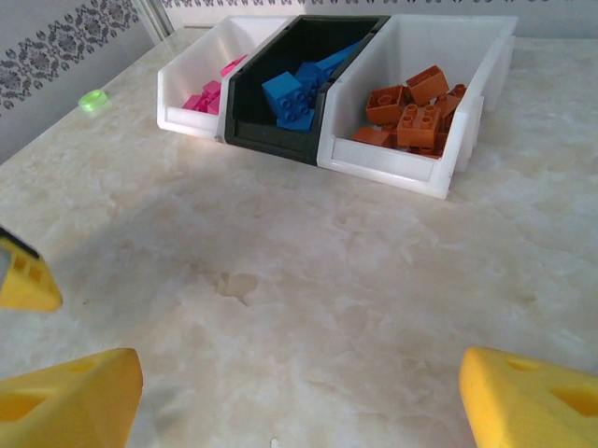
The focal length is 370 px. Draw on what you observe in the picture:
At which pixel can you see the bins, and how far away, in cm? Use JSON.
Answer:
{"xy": [392, 169], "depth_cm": 30.4}

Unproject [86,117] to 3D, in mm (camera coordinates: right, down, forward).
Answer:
(-353, -184, 605)

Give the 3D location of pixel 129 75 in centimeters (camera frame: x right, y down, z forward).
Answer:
(-31.2, -28.1, 67.1)

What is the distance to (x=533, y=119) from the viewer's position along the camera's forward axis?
0.349m

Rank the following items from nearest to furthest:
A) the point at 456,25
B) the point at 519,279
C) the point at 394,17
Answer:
the point at 519,279 < the point at 456,25 < the point at 394,17

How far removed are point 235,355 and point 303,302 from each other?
0.065 metres

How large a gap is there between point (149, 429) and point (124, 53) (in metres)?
0.744

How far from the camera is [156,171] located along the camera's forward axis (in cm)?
45.5

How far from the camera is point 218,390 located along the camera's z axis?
0.264 metres

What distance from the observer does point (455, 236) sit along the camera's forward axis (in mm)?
293

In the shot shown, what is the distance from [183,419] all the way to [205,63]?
1.394 feet

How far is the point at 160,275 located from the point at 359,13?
0.462 metres

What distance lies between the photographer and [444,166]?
11.01 inches

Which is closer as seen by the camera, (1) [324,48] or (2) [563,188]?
(2) [563,188]

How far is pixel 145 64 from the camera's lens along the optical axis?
2.230 ft

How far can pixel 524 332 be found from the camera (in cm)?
23.6

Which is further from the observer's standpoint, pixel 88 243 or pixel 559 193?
pixel 88 243

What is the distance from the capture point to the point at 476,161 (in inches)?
13.21
